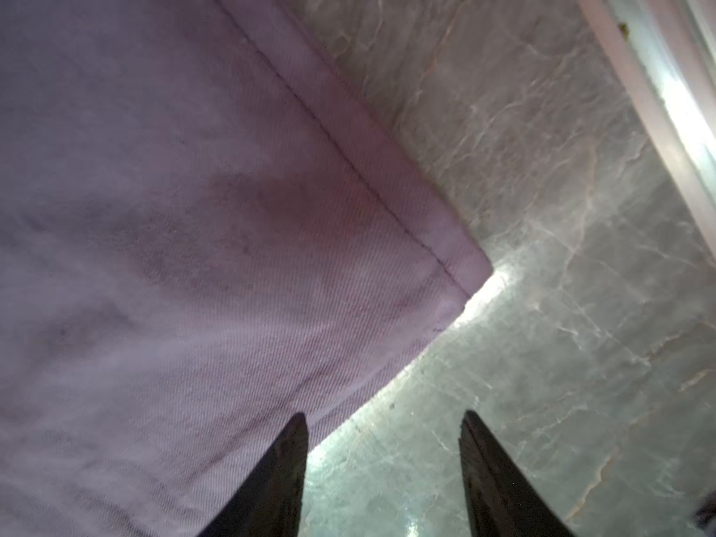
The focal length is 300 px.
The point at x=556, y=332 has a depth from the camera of 12.4 centimeters.
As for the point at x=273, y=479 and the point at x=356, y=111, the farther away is the point at x=356, y=111.
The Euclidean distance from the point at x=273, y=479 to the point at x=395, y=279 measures 7.3 centimeters.
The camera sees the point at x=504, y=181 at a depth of 10.5 centimeters.
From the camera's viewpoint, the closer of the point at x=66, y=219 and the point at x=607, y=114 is the point at x=607, y=114.
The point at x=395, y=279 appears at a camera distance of 12.1 centimeters.
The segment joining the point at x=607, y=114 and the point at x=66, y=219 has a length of 19.8 centimeters.
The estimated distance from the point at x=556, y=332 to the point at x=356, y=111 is 11.7 centimeters.
